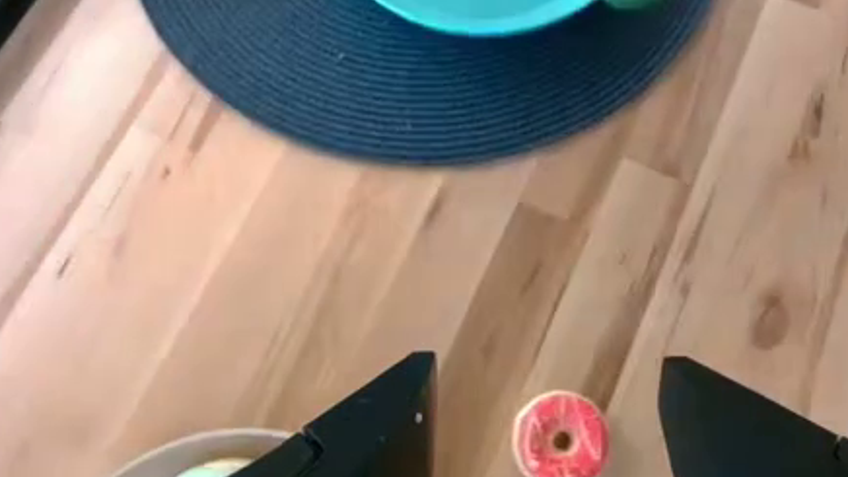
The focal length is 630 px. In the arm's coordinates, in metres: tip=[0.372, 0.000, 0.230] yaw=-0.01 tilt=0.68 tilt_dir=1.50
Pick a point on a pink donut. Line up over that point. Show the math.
Pink donut: at (561, 442)
Going straight down, the gripper lands at: (508, 460)
Offset right in the image ≈ 0.026 m
Offset up in the image ≈ 0.008 m
Image right, in the arm's axes = (cos(yaw), sin(yaw)) = (cos(-0.01), sin(-0.01)) = (1.000, -0.010)
Image up, in the arm's axes = (-sin(yaw), cos(yaw)) = (0.010, 1.000)
Move = offset right · image right + offset up · image up = 0.026 · (1.000, -0.010) + 0.008 · (0.010, 1.000) = (0.026, 0.008) m
Target = tip + move = (0.372, 0.000) + (0.026, 0.008) = (0.398, 0.008) m
Length of the move = √(0.026² + 0.008²) = 0.027 m
Lined up before moving (within 0.02 m)? 0.027 ≥ 0.02, so no
